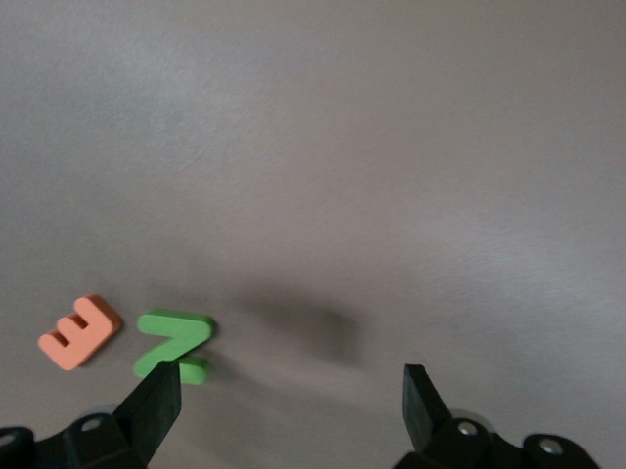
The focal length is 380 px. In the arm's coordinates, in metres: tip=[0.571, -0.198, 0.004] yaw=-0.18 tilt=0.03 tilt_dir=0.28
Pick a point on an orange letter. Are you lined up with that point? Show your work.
Orange letter: at (81, 332)
Going straight down, the gripper lands at: (293, 369)
Offset right in the picture ≈ -0.093 m
Offset up in the picture ≈ 0.023 m
Picture right, in the arm's axes = (cos(yaw), sin(yaw)) = (cos(-0.18), sin(-0.18)) = (0.984, -0.179)
Picture up, in the arm's axes = (-sin(yaw), cos(yaw)) = (0.179, 0.984)
Move = offset right · picture right + offset up · picture up = -0.093 · (0.984, -0.179) + 0.023 · (0.179, 0.984) = (-0.087, 0.039) m
Target = tip + move = (0.571, -0.198) + (-0.087, 0.039) = (0.484, -0.159) m
Distance to move = √((-0.087)² + 0.039²) = 0.095 m
Lined up (within 0.02 m)? 0.095 ≥ 0.02, so no
